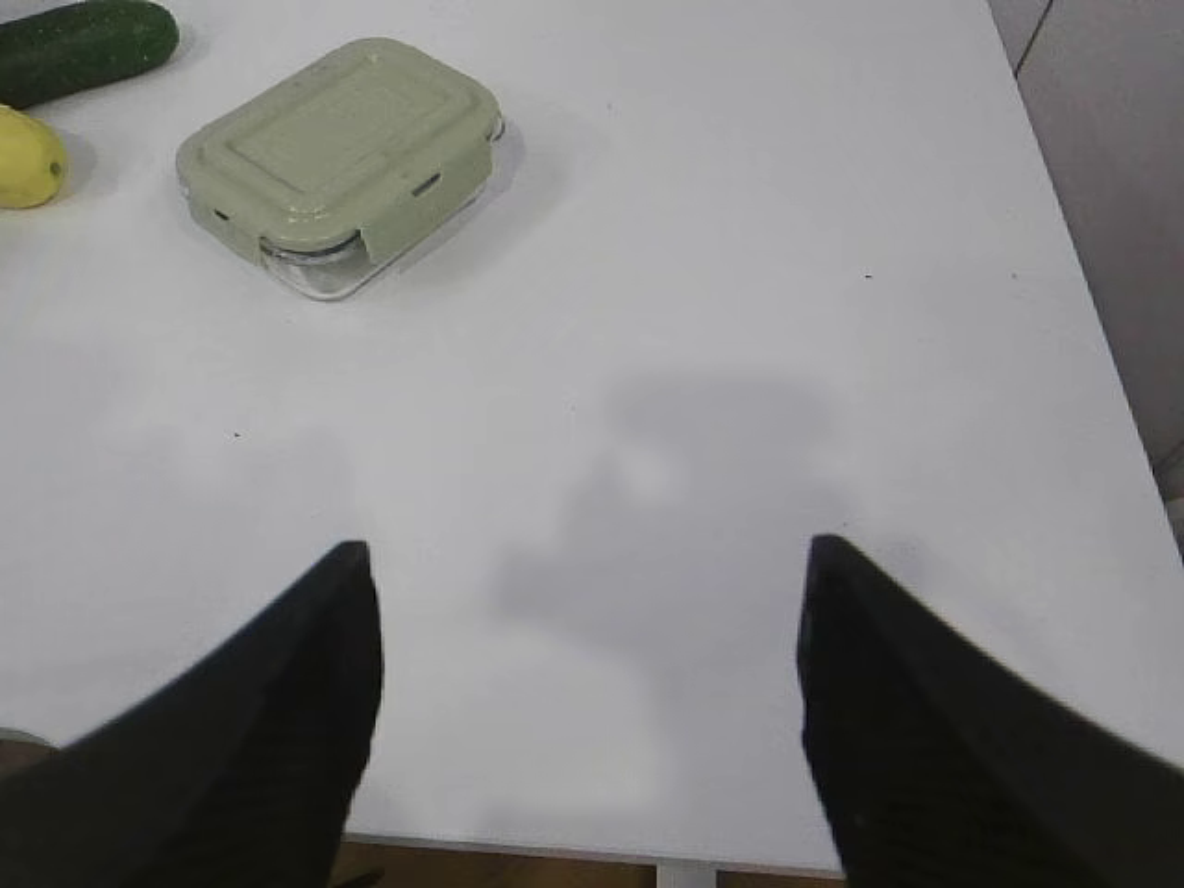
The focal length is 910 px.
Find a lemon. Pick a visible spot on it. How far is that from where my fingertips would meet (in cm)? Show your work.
Where the fingertips would meet: at (587, 600), depth ≈ 12.1 cm
Lemon: at (30, 147), depth ≈ 44.1 cm
Forward = object depth - fingertip depth = 44.1 - 12.1 = 32.0 cm
Right of the fingertips ≈ -27.2 cm
Down from the fingertips ≈ -15.2 cm
Distance = √(forward² + right² + down²) = √(32.0² + (-27.2)² + (-15.2)²) = 44.7 cm
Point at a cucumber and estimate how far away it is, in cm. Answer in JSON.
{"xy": [76, 47], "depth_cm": 49.8}
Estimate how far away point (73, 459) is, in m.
0.39
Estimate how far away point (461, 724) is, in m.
0.33
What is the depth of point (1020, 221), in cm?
50.3
